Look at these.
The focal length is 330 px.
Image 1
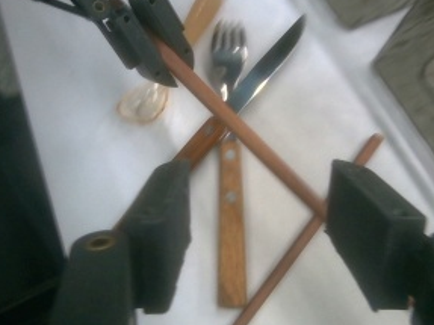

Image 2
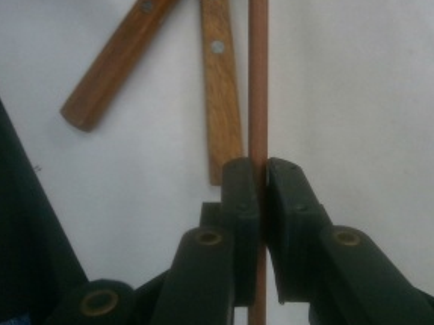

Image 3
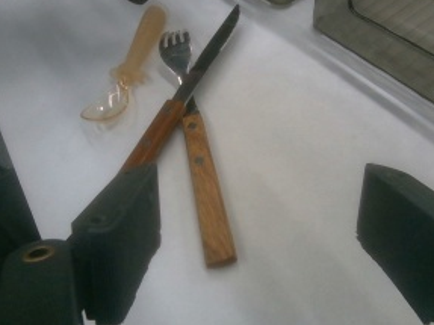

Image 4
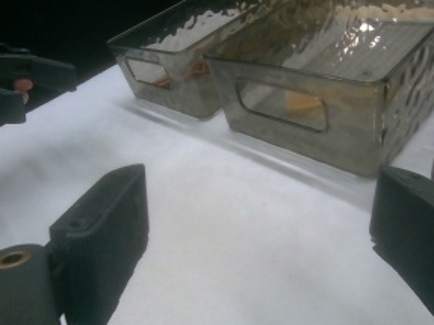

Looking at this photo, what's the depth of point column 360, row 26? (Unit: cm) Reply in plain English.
It's about 40 cm away.

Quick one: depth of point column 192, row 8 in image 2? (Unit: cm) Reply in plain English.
I'd estimate 16 cm.

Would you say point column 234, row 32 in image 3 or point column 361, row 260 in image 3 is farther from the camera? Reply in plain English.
That's point column 234, row 32 in image 3.

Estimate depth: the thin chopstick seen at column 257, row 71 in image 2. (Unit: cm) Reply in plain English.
Looks like 9 cm.

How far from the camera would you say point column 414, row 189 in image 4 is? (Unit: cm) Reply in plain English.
Estimated at 8 cm.

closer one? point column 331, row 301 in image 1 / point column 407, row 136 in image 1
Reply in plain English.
Looks like point column 331, row 301 in image 1.

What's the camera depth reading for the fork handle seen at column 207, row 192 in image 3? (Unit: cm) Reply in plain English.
It's roughly 18 cm from the lens.

